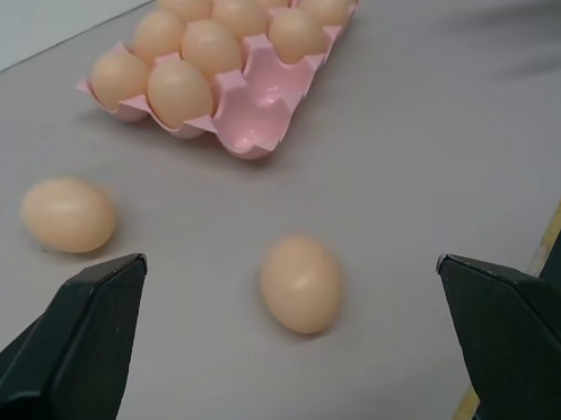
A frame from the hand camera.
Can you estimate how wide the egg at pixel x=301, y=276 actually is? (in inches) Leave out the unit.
1.5
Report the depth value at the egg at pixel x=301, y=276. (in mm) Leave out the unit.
197
